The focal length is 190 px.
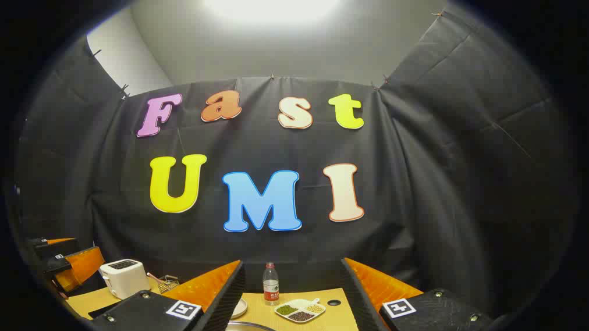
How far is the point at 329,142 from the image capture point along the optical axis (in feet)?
3.039

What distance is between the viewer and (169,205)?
0.710m

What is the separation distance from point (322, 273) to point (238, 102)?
1094 millimetres

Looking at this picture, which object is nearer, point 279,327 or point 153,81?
point 279,327

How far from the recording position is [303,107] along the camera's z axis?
1.010 meters

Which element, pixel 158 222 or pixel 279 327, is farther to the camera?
pixel 158 222

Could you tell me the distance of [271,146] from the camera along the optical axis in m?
0.892

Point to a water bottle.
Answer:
[270, 283]

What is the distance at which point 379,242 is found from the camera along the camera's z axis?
706mm

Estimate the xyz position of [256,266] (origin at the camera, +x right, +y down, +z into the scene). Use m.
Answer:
(-0.163, 0.484, 0.679)

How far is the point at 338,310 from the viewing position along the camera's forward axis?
457 mm

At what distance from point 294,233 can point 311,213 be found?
0.409 feet

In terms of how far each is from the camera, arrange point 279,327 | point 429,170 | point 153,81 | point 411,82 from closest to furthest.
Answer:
1. point 279,327
2. point 429,170
3. point 411,82
4. point 153,81

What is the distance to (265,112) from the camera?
0.972 meters

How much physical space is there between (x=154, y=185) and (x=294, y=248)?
76.0 cm

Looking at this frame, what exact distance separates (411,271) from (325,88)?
124.8 centimetres

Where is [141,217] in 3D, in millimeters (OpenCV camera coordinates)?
(-759, 263, 660)

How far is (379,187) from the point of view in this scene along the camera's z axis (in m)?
0.811
